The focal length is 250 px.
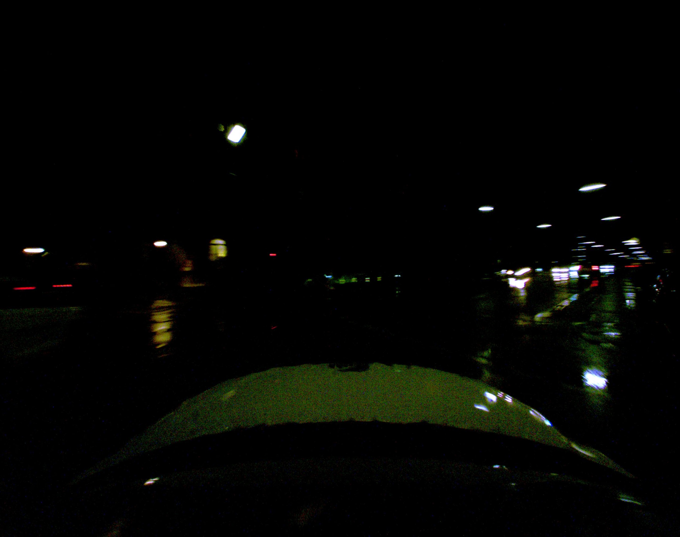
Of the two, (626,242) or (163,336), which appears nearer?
(163,336)

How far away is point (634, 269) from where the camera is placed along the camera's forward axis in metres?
21.1

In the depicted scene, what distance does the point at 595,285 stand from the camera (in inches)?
1345

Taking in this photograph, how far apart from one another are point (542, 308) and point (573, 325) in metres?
2.73

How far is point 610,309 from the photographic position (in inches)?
351

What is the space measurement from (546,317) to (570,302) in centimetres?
408

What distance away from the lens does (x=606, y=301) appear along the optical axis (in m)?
10.8

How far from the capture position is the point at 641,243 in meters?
20.8

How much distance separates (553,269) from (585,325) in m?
72.9

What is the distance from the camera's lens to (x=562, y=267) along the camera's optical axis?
50418 mm

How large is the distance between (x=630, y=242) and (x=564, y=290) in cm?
1272

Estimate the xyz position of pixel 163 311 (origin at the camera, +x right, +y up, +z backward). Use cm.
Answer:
(-684, -168, -962)

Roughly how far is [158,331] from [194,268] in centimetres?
1815

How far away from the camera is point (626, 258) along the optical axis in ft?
70.6

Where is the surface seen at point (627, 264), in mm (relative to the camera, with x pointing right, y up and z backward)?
(23764, 211, -21412)

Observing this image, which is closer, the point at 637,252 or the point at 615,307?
the point at 615,307

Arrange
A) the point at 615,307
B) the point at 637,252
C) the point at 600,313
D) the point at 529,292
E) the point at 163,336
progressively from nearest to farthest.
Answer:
the point at 163,336
the point at 600,313
the point at 615,307
the point at 529,292
the point at 637,252

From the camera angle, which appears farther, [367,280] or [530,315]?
[367,280]

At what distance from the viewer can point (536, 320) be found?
7208 mm

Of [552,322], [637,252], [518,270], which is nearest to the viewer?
[552,322]

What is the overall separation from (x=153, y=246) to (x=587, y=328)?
29977 millimetres

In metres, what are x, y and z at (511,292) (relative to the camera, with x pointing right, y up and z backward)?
(9.57, -1.43, -14.57)

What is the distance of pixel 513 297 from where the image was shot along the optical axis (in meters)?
11.9
